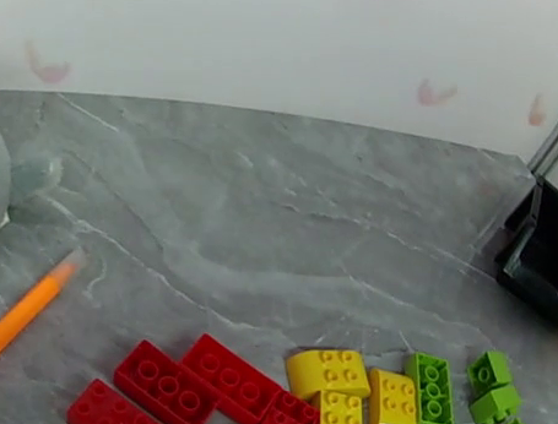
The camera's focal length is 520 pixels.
At what distance from the camera does pixel <258, 54> appear?
A) 55.3 centimeters
B) 287.3 centimeters
C) 95.8 centimeters
D) 165.9 centimeters
A
Pixel <536, 87> vs pixel <545, 363>, which is nearer the lens?
A) pixel <536, 87>
B) pixel <545, 363>
B
I want the one farther from the camera, pixel <368, 140> or pixel <33, 88>.
A) pixel <368, 140>
B) pixel <33, 88>
A
Depth order question: does pixel <480, 197> come after pixel <174, 124> going away from the camera?
A) Yes
B) No
A
